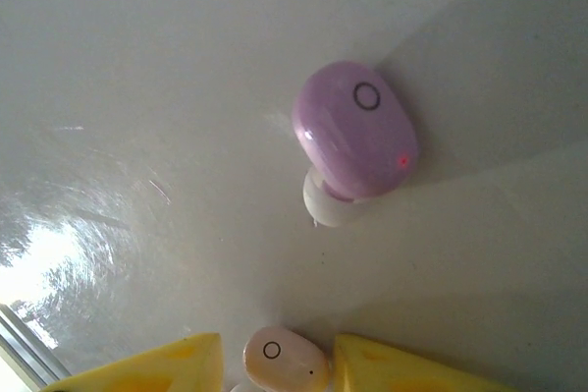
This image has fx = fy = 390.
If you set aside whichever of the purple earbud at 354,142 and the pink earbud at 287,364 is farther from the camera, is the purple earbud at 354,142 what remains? Yes.
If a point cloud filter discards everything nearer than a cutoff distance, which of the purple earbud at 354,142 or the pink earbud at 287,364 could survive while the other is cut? The pink earbud.
